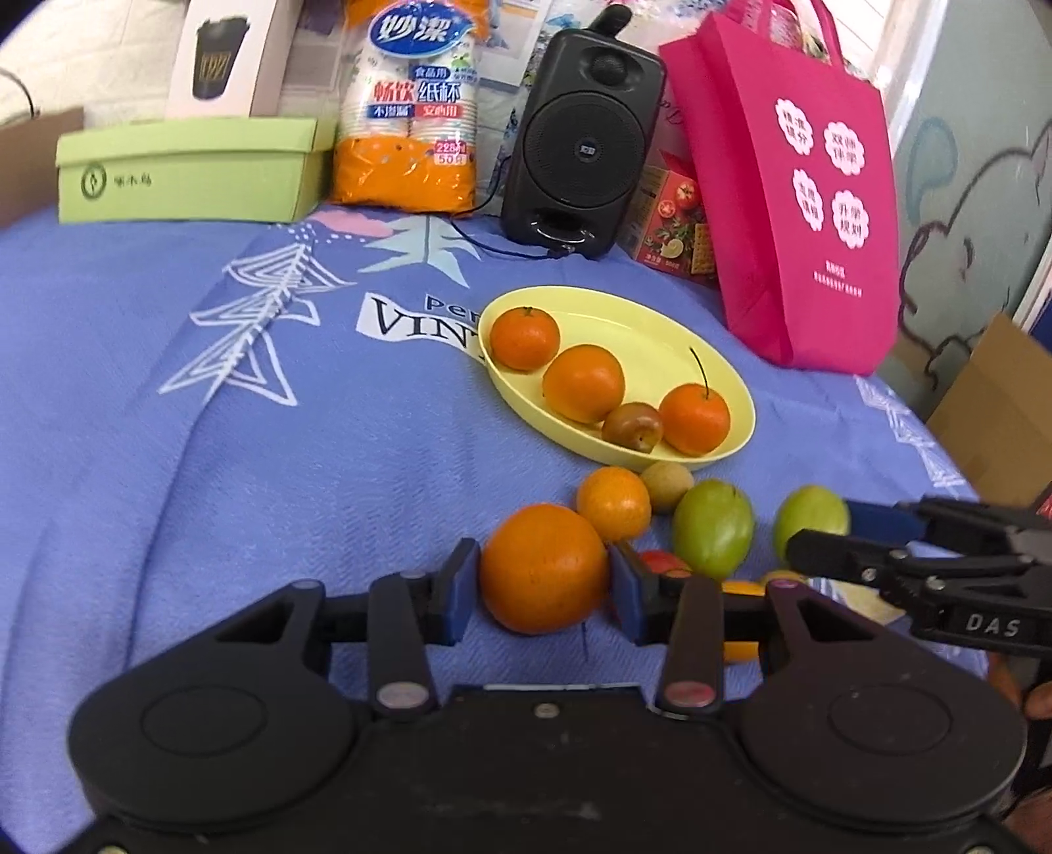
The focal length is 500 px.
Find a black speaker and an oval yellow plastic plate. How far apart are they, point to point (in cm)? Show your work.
Black speaker: at (586, 125), depth ≈ 41.5 cm
Oval yellow plastic plate: at (648, 342), depth ≈ 38.6 cm
Difference across the image ≈ 23.3 cm
Depth difference = 41.5 − 38.6 = 2.9 cm
Distance = √(difference across the image² + depth difference²) = √(23.3² + 2.9²) = 23.5 cm
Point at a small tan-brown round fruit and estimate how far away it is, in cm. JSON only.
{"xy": [666, 478], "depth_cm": 23.6}
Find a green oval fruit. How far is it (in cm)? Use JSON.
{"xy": [714, 523], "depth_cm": 20.5}
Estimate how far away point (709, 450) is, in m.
0.27
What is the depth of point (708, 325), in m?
0.46
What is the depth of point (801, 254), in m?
0.45
